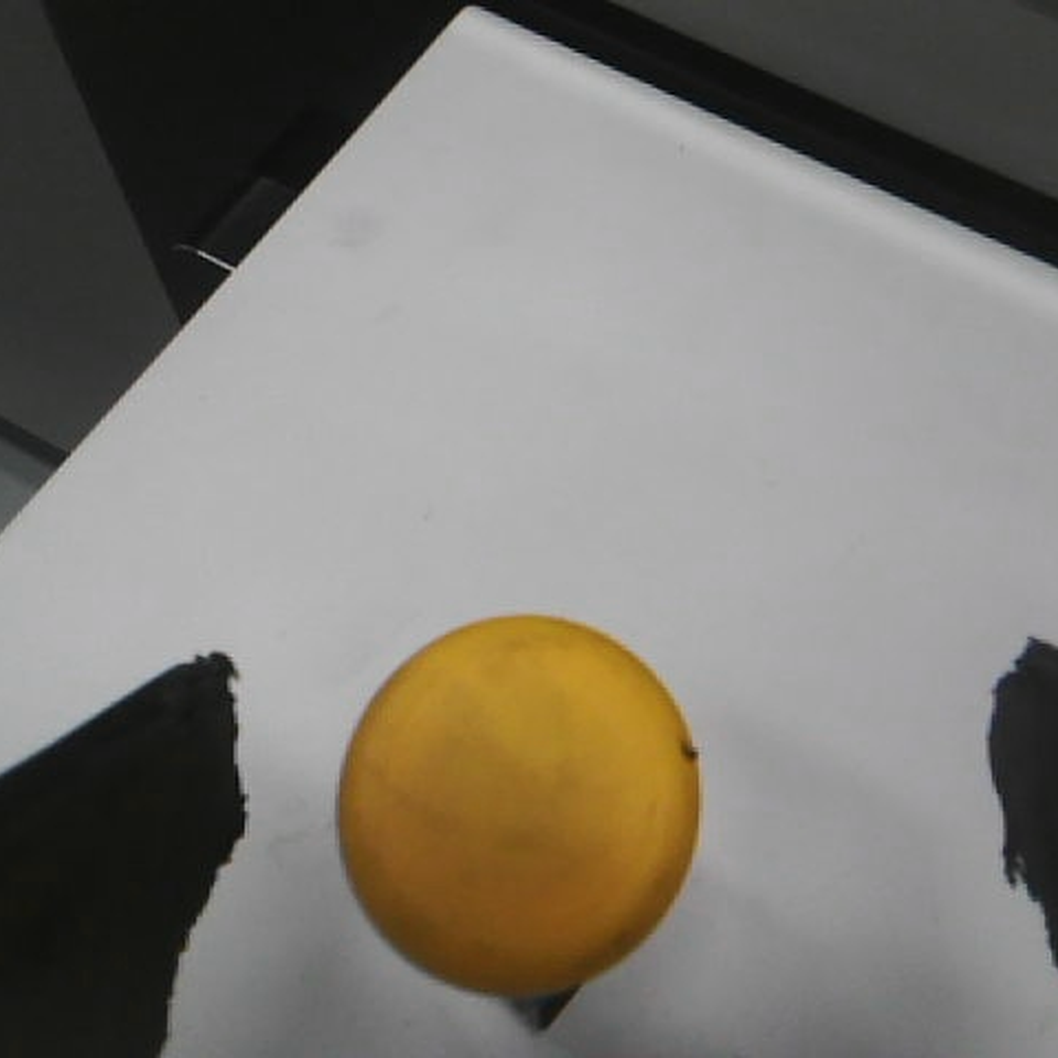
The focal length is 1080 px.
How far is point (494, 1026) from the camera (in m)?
0.169
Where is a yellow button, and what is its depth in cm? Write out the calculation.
Pixel: (521, 787)
Endpoints: (387, 938), (652, 673)
Size in pixels = √((652 - 387)² + (938 - 673)²) = 375 px
Real size ≈ 3.8 cm
Distance = focal length · real size / size in pixels = 1080 · 3.8 / 375 = 10.9 cm
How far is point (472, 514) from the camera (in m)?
0.207
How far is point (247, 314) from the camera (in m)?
0.222
